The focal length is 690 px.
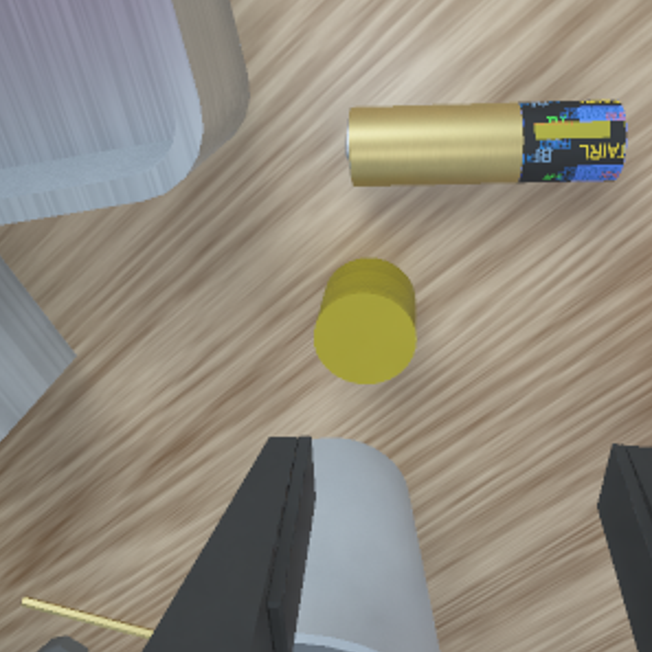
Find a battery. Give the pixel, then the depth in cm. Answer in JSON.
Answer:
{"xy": [486, 143], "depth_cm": 16.7}

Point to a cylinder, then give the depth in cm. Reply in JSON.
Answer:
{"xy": [367, 321], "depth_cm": 18.7}

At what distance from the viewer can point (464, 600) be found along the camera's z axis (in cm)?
26.6

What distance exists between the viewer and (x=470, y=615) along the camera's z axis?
10.61 inches

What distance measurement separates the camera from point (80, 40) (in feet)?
0.605

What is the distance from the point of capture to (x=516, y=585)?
0.260m

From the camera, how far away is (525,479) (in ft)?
0.779

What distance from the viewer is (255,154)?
0.643 ft

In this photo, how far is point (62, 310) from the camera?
22.7 centimetres

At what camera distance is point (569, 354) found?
21.4 cm

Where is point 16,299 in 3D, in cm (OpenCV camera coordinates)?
(-9.3, -0.9, 21.9)

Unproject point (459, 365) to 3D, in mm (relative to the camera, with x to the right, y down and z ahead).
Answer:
(44, 13, 220)
